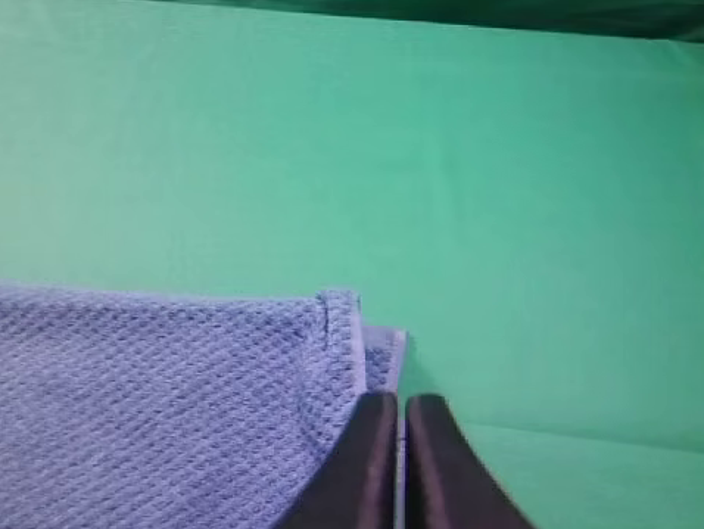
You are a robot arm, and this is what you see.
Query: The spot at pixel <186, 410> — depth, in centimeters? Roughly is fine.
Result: About 42 cm
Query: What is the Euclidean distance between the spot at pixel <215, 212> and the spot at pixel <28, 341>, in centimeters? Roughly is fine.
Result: About 15 cm
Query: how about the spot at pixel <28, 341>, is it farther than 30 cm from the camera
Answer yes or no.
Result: Yes
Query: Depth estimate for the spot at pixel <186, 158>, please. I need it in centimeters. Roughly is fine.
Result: About 56 cm
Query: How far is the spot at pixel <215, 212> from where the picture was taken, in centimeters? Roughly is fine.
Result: About 54 cm
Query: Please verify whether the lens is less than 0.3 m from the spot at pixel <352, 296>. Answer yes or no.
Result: No
